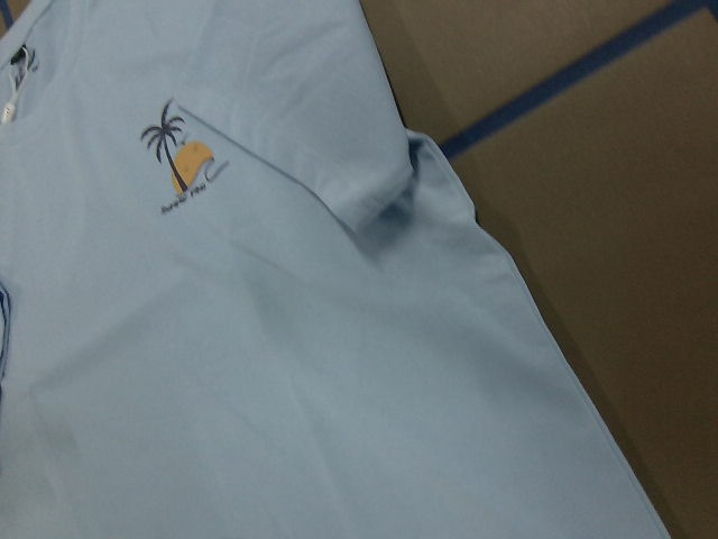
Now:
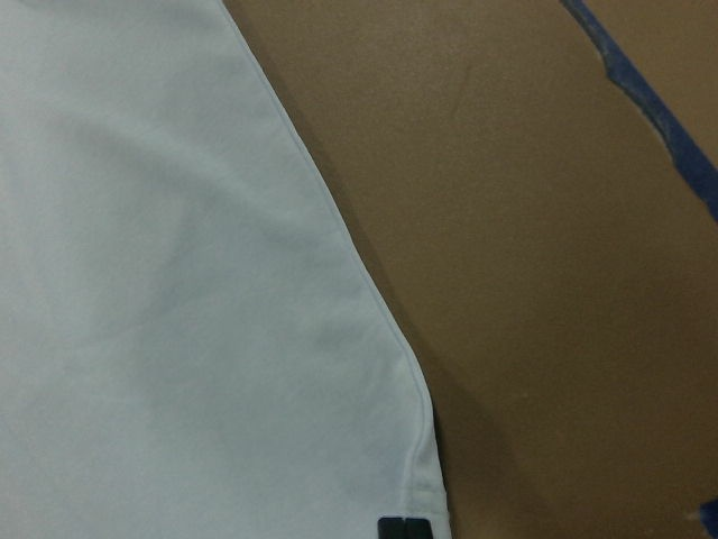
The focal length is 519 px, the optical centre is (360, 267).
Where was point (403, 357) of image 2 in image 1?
out of view
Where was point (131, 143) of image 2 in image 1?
[466, 493]
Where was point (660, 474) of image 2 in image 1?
out of view
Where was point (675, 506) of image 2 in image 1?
out of view
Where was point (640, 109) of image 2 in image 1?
out of view
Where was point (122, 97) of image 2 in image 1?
[449, 438]
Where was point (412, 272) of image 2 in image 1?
out of view
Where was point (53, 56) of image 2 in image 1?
[361, 365]
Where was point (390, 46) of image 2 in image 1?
out of view
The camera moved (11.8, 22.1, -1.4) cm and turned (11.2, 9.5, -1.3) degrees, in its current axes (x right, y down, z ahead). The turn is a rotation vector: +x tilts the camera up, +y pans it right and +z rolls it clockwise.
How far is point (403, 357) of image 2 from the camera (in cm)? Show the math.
Same point in image 1: out of view, so can't triangulate
Estimated depth ~ 19.3 cm
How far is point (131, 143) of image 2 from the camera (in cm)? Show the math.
Same point in image 1: (466, 493)
Lens distortion: small
Without the rotation = (466, 493) rotated by (-11.2, -9.5, 1.3) degrees = (378, 622)
Disparity in y = 622 - 143 = 479 px
Pixels from centre = 622 - 267 = 355 px
Depth = (focal length * move down - pixels from centre * move ahead) / disparity = (519 * 22.1 - 355 * (-1.4)) / 479 = (11469.9 - (-497)) / 479 = 11966.9 / 479 = 25.0 cm
